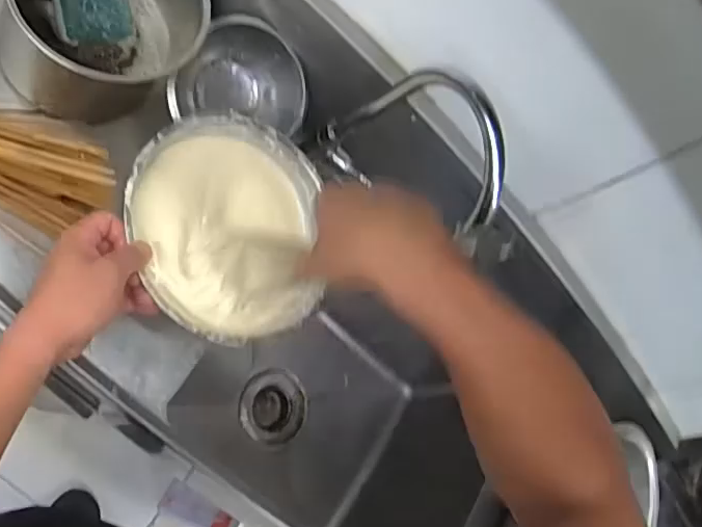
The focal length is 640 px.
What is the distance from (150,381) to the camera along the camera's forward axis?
578 millimetres

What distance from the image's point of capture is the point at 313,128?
708mm

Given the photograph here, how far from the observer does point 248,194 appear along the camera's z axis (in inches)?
24.55

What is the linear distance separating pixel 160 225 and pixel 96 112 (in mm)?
137

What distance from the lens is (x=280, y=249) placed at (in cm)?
64.4

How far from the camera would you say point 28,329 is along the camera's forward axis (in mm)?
408

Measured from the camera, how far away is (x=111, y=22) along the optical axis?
1.826ft

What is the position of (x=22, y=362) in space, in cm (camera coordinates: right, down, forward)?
(-21.7, 7.4, 39.2)

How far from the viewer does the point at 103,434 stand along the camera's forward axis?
1.36 m

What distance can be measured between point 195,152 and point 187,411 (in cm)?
42.9

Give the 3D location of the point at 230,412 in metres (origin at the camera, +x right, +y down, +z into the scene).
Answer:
(-0.163, 0.218, 0.908)

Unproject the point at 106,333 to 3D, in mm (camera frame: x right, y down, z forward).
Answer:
(-224, 69, 565)

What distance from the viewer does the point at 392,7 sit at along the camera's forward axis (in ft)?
1.95

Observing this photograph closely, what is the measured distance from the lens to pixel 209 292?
55.8cm
